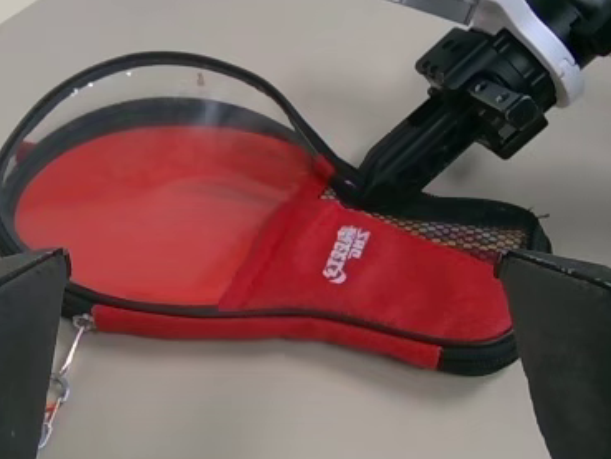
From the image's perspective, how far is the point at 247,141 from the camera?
0.372m

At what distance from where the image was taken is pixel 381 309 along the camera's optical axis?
27.9cm

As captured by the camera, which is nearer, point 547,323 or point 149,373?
point 547,323

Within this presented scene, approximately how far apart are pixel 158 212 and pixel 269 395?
11.9 centimetres

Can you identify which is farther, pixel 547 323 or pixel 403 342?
pixel 403 342

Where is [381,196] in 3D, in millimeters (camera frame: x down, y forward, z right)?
(-17, 332, 37)

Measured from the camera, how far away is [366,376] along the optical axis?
273mm

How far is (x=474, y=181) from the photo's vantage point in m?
0.373

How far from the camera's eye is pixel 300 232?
1.026 feet

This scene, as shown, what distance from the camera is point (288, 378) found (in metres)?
0.271

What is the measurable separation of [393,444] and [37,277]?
0.191 meters

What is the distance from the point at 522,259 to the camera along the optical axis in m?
0.103

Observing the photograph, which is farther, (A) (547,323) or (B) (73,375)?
(B) (73,375)

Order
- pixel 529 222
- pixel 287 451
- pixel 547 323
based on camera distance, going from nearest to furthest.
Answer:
pixel 547 323 → pixel 287 451 → pixel 529 222

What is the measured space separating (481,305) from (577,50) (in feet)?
0.435

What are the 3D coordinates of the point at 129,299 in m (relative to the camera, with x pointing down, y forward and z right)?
(0.031, 0.286, -0.078)

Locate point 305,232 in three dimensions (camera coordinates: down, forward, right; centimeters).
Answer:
(0.1, 31.2, 0.0)

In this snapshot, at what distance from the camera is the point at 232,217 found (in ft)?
1.091

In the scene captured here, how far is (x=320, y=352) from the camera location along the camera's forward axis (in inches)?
11.11

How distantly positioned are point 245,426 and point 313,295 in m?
0.063

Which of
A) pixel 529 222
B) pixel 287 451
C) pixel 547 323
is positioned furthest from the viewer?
pixel 529 222

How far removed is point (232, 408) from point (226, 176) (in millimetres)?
140

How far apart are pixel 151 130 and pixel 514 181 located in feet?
0.674
